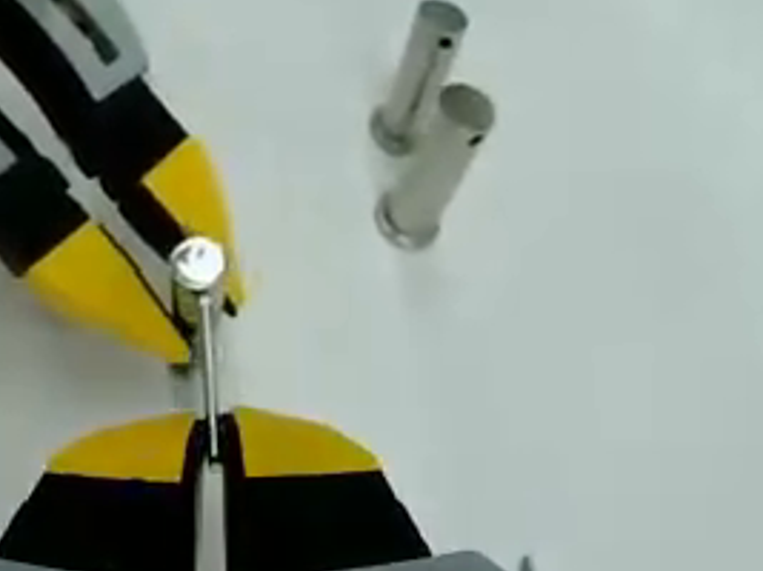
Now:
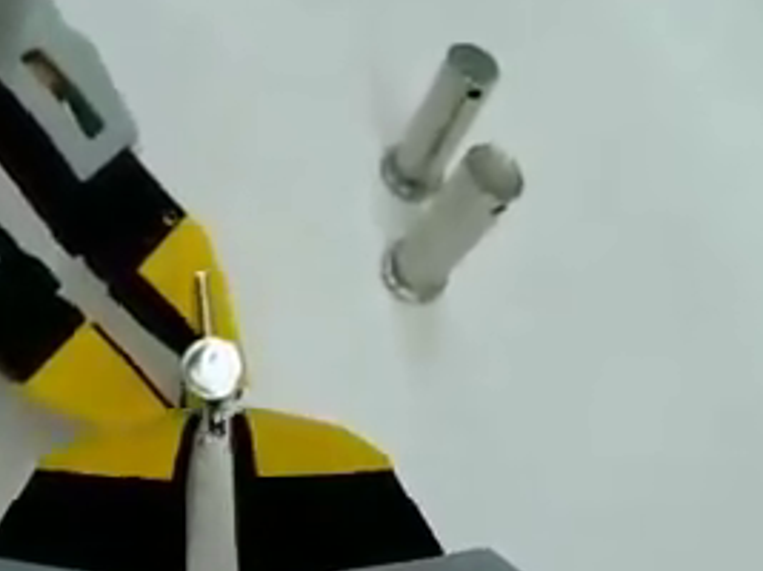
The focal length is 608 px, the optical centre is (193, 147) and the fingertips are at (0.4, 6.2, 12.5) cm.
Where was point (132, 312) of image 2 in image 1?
[133, 222]
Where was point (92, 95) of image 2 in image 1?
[110, 30]
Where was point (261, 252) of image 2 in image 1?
[263, 209]
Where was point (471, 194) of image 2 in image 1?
[448, 129]
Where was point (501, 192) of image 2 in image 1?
[476, 124]
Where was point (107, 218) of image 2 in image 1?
[117, 135]
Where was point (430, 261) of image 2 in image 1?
[421, 208]
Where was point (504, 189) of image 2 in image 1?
[478, 122]
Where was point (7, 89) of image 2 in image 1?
[36, 23]
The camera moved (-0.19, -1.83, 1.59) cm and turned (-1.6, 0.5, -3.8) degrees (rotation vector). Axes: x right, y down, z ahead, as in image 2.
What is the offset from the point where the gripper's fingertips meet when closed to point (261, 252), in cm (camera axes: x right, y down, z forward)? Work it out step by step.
In image 1: (263, 209)
Lens distortion: small
Corrected for the turn = (263, 209) rotated by (1.6, -0.5, 3.8) degrees = (254, 196)
Parallax in y = 196 - 252 = -56 px
Pixels from centre = 196 - 147 = 49 px
Depth = (focal length * move down - pixels from centre * move ahead) / parallax = (608 * (-1.83) - 49 * 1.59) / (-56) = (-1112.64 - 77.91) / (-56) = -1190.55 / (-56) = 21.3 cm
Right of the camera = (x - centre x) * depth / focal length = (261 - 193) * 21.3 / 608 = 2.4 cm
Down from the camera = (y - centre y) * depth / focal length = (252 - 147) * 21.3 / 608 = 3.7 cm
Offset = (right, down, depth) - fingertips = (2.4, 3.7, 21.3) - (0.4, 6.2, 12.5) = (2.0, -2.5, 8.8) cm
Between the fingers? no
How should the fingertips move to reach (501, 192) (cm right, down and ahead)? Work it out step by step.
In image 1: (476, 124)
Lens distortion: too large to triangulate
Depth ≈ 15.2 cm
Right of the camera ≈ 8.5 cm
Down from the camera ≈ 1.3 cm
Offset = (right, down, depth) - fingertips = (8.5, 1.3, 15.2) - (0.4, 6.2, 12.5) = (8.1, -4.9, 2.7) cm
Between the fingers? no
